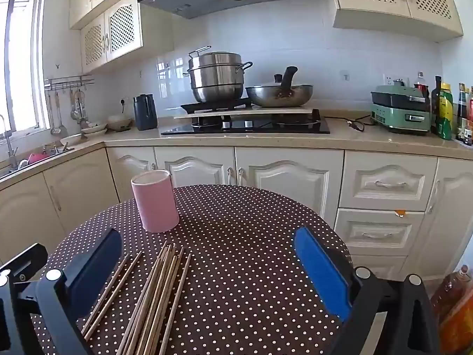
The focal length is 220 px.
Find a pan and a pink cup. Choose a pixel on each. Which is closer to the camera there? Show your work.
Pan: pixel (278, 94), depth ≈ 80.5 cm
Pink cup: pixel (153, 192), depth ≈ 39.6 cm
Comparison: 39.6 < 80.5
Closer to the camera: pink cup
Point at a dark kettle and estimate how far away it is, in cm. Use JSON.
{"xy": [143, 104], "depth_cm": 128.9}
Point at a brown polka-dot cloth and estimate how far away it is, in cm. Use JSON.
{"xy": [252, 325], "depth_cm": 20.4}
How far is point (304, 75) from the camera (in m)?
1.073
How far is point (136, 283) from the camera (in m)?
0.290
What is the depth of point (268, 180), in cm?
79.3
